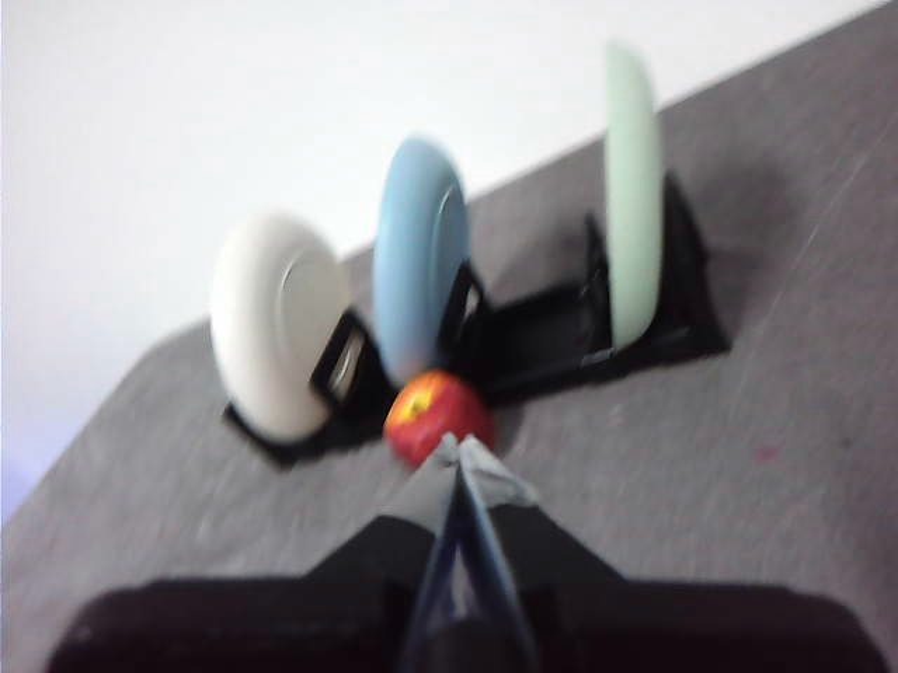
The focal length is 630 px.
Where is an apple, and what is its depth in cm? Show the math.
Pixel: (434, 415)
Endpoints: (383, 431), (481, 401)
Size in the image = √((481 - 383)² + (431 - 401)²) = 102 px
True size ≈ 6.9 cm
Depth = focal length · true size / size in the image = 630 · 6.9 / 102 = 42.6 cm
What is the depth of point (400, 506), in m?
0.099
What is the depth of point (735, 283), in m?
0.442
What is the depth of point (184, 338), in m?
1.035
